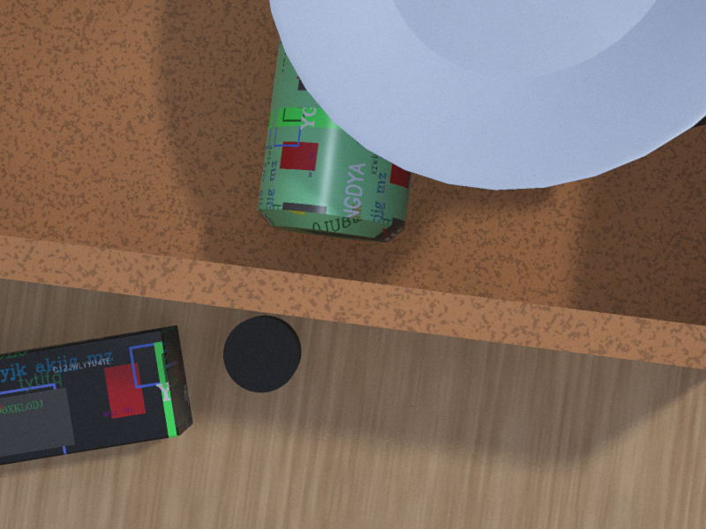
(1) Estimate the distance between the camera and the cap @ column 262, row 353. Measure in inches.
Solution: 15.8 inches
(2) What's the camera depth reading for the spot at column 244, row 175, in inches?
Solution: 16.5 inches
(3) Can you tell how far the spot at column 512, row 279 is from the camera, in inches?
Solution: 16.5 inches
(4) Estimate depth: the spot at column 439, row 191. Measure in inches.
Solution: 16.5 inches
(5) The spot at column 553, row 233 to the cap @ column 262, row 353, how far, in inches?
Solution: 5.5 inches
